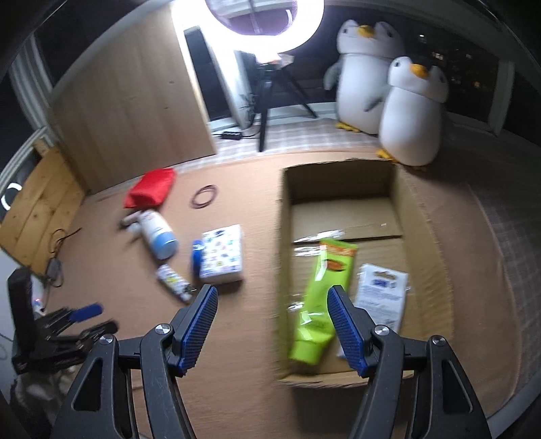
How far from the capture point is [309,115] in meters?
0.476

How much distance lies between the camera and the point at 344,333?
0.084 metres

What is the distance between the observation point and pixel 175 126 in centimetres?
40.6

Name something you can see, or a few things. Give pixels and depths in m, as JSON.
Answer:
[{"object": "white carded pack", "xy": [382, 296], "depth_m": 0.199}, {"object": "green tube", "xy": [321, 296], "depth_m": 0.215}, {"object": "wooden panel", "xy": [128, 111], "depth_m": 0.364}, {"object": "tripod", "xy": [264, 110], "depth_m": 0.377}, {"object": "cardboard box", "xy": [422, 216], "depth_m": 0.197}]

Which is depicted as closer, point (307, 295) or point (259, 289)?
point (307, 295)

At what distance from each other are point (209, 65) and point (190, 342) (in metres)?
0.576

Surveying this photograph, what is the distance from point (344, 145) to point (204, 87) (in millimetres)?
399

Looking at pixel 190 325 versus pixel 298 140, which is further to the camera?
pixel 298 140

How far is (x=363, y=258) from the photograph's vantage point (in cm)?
24.4

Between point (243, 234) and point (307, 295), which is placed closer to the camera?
point (307, 295)

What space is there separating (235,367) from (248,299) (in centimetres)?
8.8

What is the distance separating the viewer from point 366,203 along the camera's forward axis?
286 mm

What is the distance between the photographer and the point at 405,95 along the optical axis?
0.718ft

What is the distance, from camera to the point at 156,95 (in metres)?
0.343

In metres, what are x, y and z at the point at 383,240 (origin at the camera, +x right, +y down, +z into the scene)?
(0.150, 0.008, 0.250)

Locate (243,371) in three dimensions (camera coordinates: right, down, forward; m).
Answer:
(-0.033, 0.159, 0.202)

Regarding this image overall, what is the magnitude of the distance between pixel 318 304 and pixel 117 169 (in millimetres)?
655

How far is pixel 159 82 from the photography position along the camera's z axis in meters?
0.321
